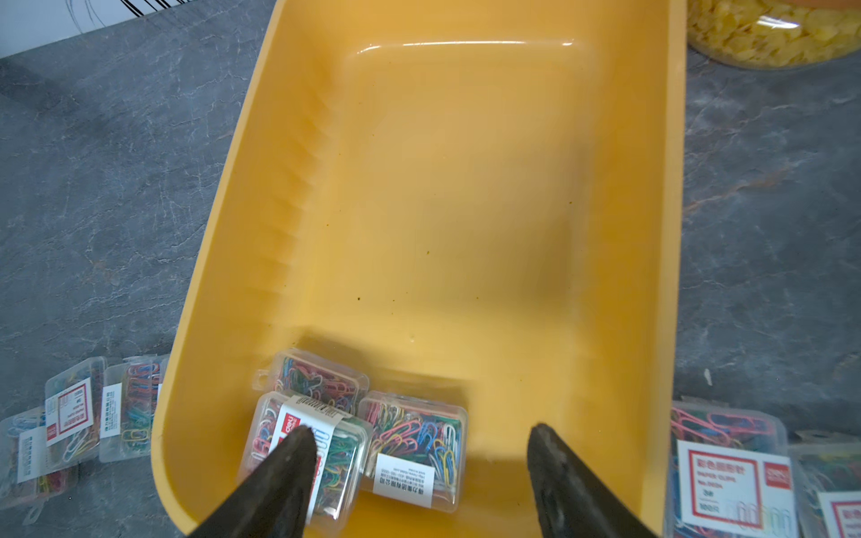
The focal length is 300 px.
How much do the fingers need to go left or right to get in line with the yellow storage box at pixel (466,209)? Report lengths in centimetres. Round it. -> right by 3 cm
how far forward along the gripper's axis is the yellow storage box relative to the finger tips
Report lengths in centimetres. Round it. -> 16 cm
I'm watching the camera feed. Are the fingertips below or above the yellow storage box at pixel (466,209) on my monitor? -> below
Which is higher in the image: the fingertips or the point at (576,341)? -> the point at (576,341)
